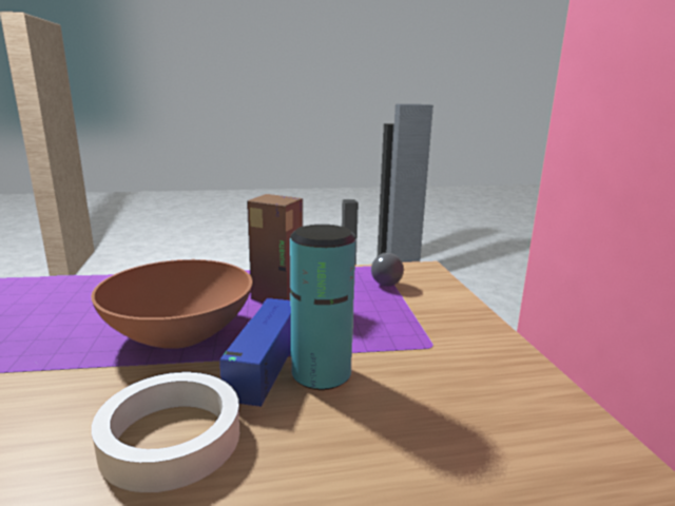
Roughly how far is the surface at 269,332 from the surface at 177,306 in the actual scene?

0.162 meters

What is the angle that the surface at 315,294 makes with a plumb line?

0 degrees

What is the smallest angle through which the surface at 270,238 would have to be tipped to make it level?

90 degrees

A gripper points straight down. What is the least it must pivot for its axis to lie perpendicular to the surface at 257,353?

1 degree

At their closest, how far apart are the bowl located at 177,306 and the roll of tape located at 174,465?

0.044 meters

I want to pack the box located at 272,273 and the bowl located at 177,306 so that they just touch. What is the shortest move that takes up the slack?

0.028 meters

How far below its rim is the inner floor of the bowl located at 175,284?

0.051 meters

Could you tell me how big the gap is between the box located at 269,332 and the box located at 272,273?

0.063 meters

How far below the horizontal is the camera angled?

19 degrees

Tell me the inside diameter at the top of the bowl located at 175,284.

0.145 meters

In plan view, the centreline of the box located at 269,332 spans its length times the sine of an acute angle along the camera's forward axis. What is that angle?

80 degrees

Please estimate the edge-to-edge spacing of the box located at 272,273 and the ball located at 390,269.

0.090 meters

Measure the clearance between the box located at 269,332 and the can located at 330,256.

0.010 meters

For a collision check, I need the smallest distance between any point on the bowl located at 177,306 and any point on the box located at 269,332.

0.016 meters

